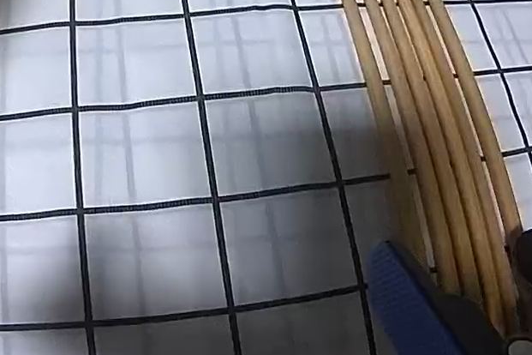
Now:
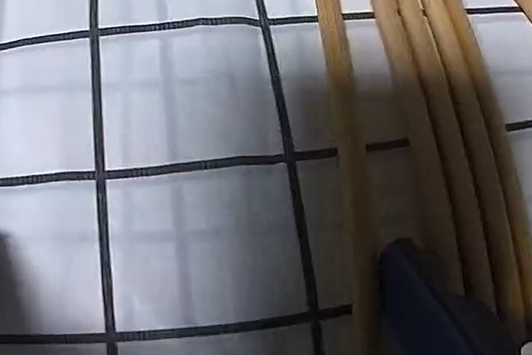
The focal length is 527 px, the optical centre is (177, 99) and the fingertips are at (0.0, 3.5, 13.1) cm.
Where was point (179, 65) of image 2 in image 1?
[263, 123]
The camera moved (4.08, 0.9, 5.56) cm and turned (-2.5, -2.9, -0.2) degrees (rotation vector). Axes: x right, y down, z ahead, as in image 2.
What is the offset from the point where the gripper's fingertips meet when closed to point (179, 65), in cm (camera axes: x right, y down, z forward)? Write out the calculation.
In image 1: (263, 123)
Lens distortion: small
With the camera's turn undone = (263, 123) rotated by (2.5, 2.9, 0.2) degrees = (290, 100)
Disparity in x = 290 - 179 = 111 px
Pixels from centre = 290 - 177 = 113 px
Depth = (focal length * move right - pixels from centre * move ahead) / disparity = (527 * 4.08 - 113 * 5.56) / 111 = (2150.16 - 628.28) / 111 = 1521.88 / 111 = 13.7 cm
Right of the camera = (x - centre x) * depth / focal length = (179 - 177) * 13.7 / 527 = 0.1 cm
Down from the camera = (y - centre y) * depth / focal length = (65 - 99) * 13.7 / 527 = -0.9 cm
Offset = (right, down, depth) - fingertips = (0.1, -0.9, 13.7) - (0.0, 3.5, 13.1) = (0.1, -4.4, 0.6) cm
Between the fingers? no
